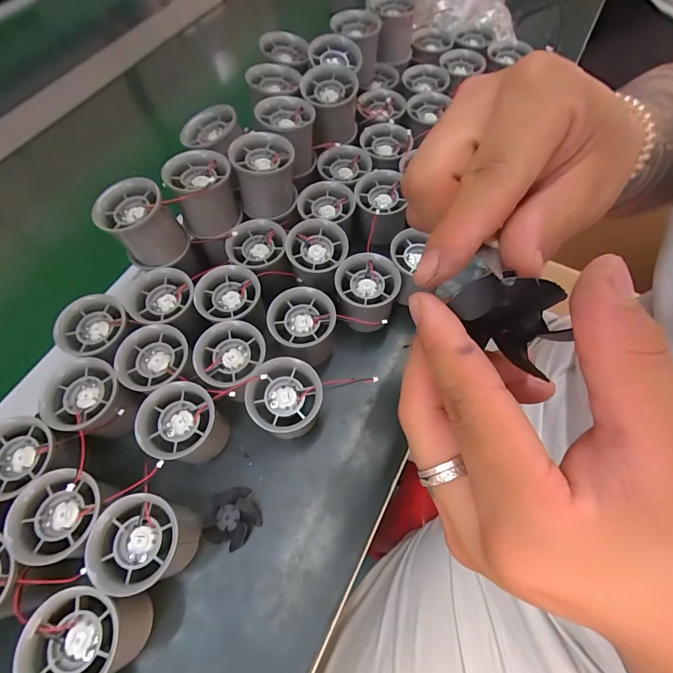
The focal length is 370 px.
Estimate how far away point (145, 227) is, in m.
0.293
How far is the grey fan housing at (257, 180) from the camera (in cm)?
34.5
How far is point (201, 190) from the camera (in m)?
0.310
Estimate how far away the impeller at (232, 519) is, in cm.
28.1
